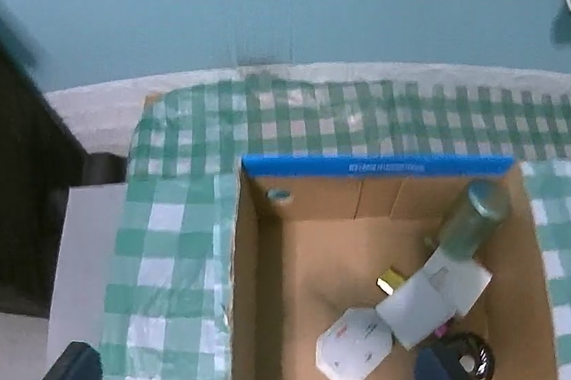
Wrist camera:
For the white carton near (425, 308) to get to the green-and-white checked cloth near (162, 315), it must be dragged across the image to the left.
The white many-sided packet is placed, relative to the green-and-white checked cloth near (162, 315), to the right in this shot.
The horizontal direction the green-and-white checked cloth near (162, 315) must move in the image to reach the greenish cylinder is right.
The vertical direction in the picture that takes the greenish cylinder to the white many-sided packet is down.
Considering only the image's vertical axis, the way the greenish cylinder lies from the green-and-white checked cloth near (162, 315) is up.
For the white carton near (425, 308) versus the greenish cylinder in the camera frame, the vertical direction is down.
